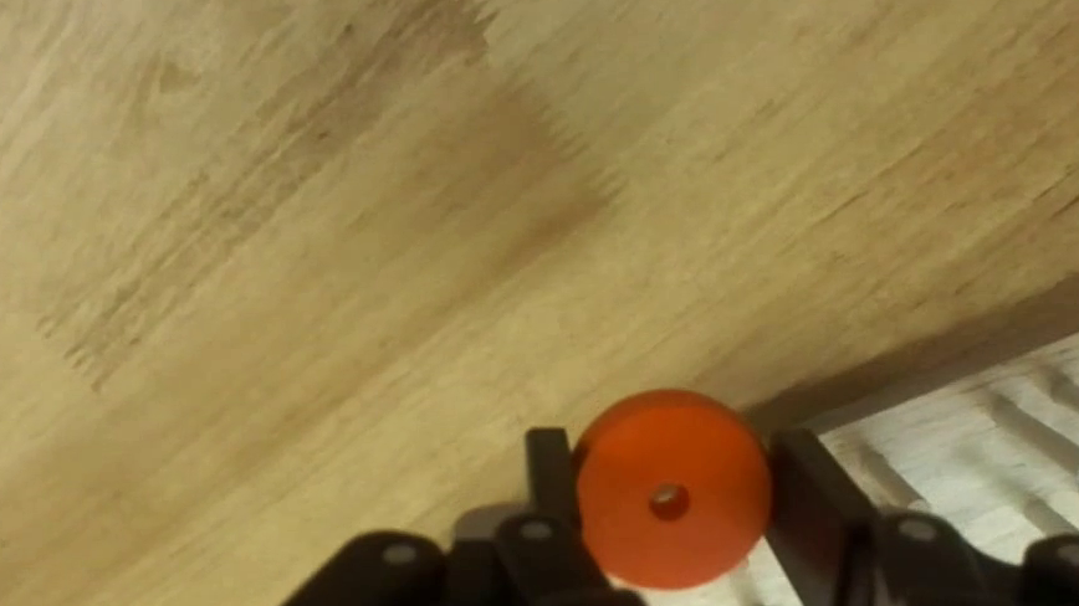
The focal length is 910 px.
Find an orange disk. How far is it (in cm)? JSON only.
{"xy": [674, 470], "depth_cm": 16.2}
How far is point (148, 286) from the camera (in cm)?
22.6
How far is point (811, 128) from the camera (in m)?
0.212
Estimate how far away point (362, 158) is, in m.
0.216
